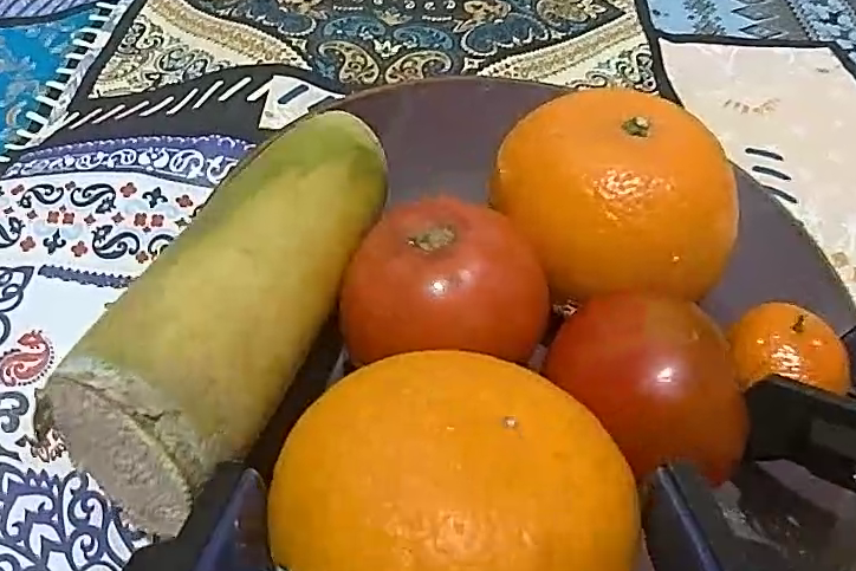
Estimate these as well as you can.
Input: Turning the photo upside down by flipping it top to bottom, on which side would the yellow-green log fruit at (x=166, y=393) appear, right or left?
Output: left
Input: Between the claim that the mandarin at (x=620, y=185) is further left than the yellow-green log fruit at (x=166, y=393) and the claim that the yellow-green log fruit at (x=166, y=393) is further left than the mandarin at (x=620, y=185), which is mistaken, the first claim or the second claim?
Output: the first claim
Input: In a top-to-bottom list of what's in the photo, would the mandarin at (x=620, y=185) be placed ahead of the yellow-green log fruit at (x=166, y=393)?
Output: yes
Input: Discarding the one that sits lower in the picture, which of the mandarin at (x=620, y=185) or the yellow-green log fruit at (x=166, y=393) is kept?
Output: the mandarin
